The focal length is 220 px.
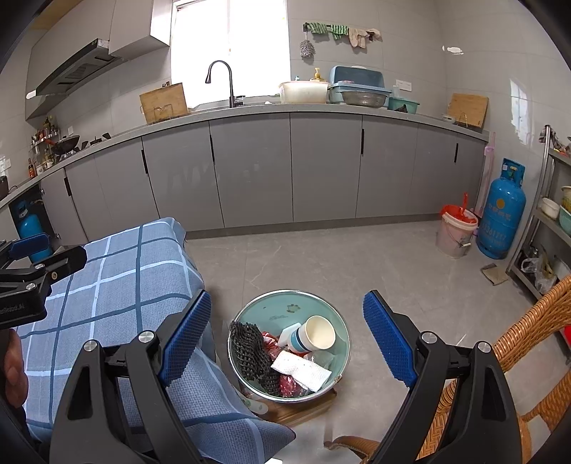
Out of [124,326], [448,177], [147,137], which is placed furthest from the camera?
[448,177]

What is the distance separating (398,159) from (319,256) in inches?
31.09

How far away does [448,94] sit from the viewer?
4.602 ft

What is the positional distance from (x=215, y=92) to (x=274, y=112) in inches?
30.53

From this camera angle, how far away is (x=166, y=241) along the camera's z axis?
47.2 cm

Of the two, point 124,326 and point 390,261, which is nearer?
point 124,326

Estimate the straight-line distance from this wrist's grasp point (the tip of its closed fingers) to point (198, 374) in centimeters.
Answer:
18.8

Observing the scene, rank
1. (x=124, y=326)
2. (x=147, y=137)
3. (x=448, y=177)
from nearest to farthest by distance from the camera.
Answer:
(x=124, y=326)
(x=147, y=137)
(x=448, y=177)

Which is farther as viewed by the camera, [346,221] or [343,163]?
[346,221]

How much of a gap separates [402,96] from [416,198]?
0.977 m

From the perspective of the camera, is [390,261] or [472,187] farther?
[472,187]

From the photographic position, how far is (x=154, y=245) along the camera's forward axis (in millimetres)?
449

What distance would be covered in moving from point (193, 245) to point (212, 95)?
115.7 centimetres

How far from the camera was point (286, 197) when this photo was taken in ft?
4.222

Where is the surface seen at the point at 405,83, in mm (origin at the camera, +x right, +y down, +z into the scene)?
(1065, -1343, 1397)

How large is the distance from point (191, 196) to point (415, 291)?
4.383 ft

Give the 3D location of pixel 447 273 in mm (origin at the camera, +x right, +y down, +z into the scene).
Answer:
(916, 223, 993)

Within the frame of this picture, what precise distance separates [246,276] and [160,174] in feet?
2.582

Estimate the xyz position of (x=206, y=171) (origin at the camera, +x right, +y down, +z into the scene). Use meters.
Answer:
(-0.452, -0.353, 1.155)

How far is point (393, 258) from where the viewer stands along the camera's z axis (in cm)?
115.7

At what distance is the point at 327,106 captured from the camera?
3.331ft

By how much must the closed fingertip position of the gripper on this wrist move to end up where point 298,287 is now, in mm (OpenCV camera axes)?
(57, 215, 887)

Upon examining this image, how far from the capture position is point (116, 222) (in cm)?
123.6

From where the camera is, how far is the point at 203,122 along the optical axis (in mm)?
1008

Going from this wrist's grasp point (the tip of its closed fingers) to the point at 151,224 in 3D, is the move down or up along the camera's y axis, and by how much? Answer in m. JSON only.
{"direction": "up", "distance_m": 0.065}

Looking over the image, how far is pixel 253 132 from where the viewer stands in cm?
106.9

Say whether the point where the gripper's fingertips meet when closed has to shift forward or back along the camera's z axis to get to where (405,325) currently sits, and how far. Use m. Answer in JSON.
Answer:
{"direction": "back", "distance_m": 0.054}
